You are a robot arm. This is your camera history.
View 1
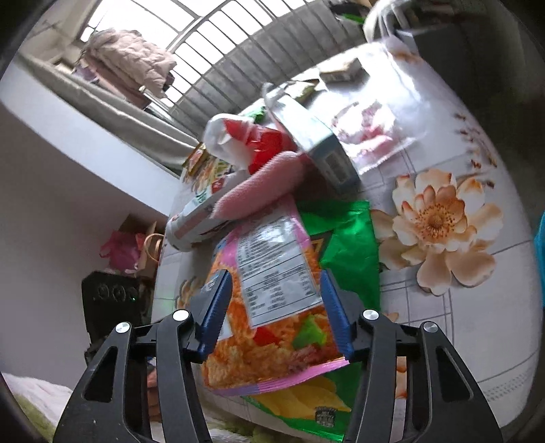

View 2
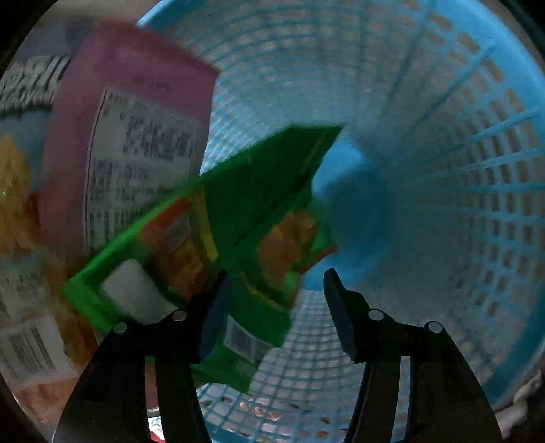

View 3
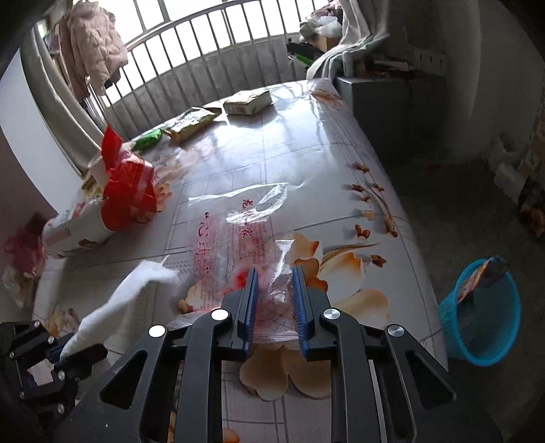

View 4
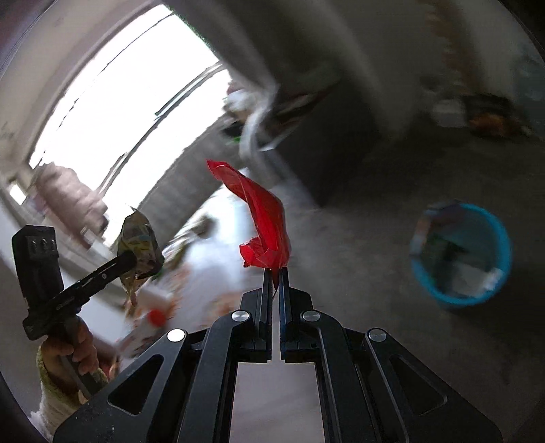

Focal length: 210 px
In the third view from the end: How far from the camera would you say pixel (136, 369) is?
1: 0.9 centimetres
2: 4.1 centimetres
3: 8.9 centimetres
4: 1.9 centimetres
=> 2: 4.1 centimetres
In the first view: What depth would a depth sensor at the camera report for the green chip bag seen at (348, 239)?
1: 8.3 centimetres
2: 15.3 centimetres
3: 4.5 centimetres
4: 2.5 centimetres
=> 2: 15.3 centimetres
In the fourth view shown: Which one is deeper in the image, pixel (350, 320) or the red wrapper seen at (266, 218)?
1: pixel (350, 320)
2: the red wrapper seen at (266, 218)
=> 1: pixel (350, 320)
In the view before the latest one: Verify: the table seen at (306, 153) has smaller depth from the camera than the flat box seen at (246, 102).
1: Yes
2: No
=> 1: Yes
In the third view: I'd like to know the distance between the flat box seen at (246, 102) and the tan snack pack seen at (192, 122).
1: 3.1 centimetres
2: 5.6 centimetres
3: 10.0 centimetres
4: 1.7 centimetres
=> 3: 10.0 centimetres
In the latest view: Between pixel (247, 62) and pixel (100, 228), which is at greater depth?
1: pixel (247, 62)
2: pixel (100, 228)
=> 2: pixel (100, 228)
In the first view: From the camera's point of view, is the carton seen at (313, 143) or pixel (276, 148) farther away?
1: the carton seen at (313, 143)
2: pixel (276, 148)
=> 2: pixel (276, 148)
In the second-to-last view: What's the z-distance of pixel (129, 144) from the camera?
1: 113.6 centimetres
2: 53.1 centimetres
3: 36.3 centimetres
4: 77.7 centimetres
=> 3: 36.3 centimetres
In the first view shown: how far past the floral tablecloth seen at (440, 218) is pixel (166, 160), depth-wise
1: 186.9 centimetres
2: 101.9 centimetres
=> 2: 101.9 centimetres
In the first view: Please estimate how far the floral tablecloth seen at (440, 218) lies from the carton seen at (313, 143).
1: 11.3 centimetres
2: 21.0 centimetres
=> 1: 11.3 centimetres
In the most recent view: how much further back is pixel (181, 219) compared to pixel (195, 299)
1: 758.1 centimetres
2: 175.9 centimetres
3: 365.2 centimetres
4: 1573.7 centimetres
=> 2: 175.9 centimetres
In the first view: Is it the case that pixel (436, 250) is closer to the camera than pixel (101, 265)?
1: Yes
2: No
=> 1: Yes
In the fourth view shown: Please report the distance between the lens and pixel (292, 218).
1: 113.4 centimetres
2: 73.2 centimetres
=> 1: 113.4 centimetres
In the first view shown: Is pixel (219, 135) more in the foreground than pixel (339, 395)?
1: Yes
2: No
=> 2: No
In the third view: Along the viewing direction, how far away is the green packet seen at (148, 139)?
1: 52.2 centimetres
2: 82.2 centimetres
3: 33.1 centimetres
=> 3: 33.1 centimetres
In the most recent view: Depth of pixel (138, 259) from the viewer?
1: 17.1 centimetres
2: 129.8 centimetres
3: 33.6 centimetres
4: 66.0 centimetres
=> 1: 17.1 centimetres
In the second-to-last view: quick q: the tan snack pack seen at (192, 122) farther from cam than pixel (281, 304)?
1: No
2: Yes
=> 2: Yes
